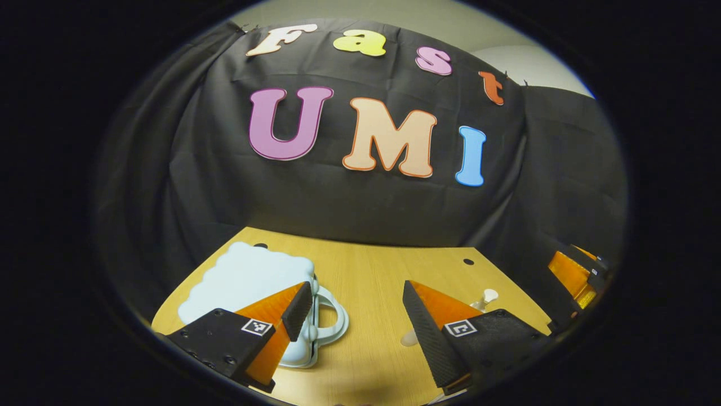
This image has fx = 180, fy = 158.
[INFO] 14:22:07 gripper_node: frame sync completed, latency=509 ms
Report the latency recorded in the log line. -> The recorded latency is 509 ms.
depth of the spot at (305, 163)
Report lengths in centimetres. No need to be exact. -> 57
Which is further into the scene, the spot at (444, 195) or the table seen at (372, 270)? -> spot at (444, 195)
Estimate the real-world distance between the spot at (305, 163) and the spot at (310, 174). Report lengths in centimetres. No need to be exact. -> 4
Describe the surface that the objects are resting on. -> They are resting on a light brown, wood-look tabletop.
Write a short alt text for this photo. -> A fisheye view of an open gripper over a table with a pale blue, scalloped object, with colorful letters on a black cloth behind.
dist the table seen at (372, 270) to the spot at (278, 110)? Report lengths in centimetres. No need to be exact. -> 68
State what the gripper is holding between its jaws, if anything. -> Nothing between its jaws
